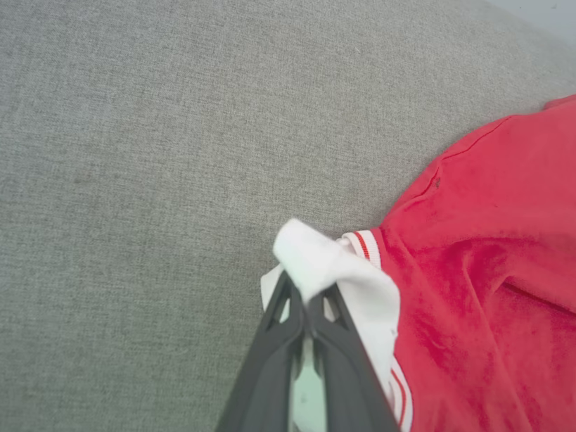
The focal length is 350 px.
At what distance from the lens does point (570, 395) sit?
18.7 cm

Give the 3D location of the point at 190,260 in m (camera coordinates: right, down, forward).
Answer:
(-0.047, 0.022, 0.172)

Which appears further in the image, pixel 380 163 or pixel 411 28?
pixel 411 28

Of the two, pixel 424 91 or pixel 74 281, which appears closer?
pixel 74 281

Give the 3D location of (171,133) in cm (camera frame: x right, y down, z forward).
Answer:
(-6.1, -4.4, 18.8)

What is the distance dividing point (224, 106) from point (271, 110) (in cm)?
2.7

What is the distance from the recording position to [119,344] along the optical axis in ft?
0.514

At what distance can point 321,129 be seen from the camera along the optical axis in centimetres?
20.9

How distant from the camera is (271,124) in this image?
203mm

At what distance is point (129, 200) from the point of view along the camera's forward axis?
173 millimetres

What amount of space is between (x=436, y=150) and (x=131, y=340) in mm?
205

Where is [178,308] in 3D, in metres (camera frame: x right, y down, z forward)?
(-0.051, 0.043, 0.165)

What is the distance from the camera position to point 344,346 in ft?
0.231

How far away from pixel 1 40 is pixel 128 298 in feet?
0.509

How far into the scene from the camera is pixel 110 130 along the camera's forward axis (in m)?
0.182

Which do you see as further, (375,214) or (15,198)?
(375,214)

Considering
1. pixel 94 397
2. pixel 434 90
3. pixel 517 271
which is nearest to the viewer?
pixel 94 397

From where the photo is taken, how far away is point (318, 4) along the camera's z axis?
24.8cm

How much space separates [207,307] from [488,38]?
0.312 meters

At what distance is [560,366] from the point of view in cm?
19.3

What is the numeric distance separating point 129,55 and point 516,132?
258 mm

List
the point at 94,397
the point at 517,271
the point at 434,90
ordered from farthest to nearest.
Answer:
the point at 434,90, the point at 517,271, the point at 94,397

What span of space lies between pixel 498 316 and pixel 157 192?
7.99 inches
